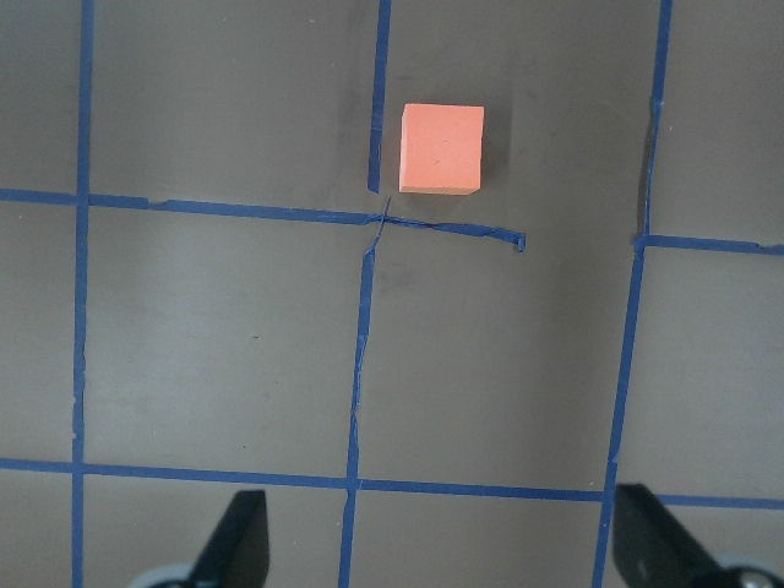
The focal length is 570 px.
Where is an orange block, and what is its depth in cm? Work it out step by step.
Location: (442, 135)
Edge pixels: (439, 192), (443, 105)
Span in pixels = sqrt((443 - 439)^2 + (192 - 105)^2) = 87 px
Real span ≈ 6.4 cm
Depth = focal length * real span / span in pixels = 570 * 6.4 / 87 = 41.9 cm
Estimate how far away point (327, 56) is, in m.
0.47
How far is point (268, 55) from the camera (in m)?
0.47
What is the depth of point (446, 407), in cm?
50.9
